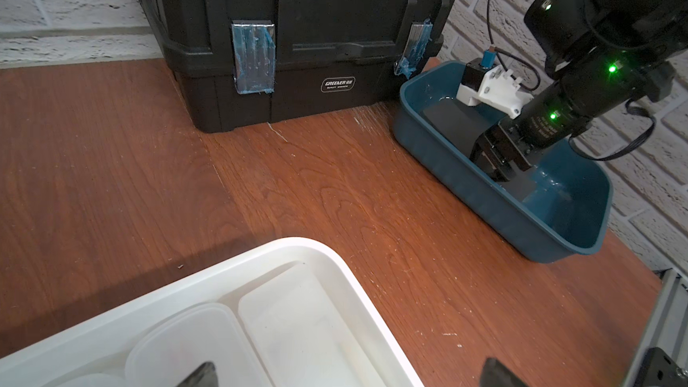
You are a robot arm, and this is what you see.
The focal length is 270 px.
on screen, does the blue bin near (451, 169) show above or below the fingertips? above
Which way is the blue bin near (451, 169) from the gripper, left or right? right
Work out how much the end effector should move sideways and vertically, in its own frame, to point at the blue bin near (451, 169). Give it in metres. right by 0.151, then down by 0.034
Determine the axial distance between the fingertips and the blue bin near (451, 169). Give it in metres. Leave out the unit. 0.329
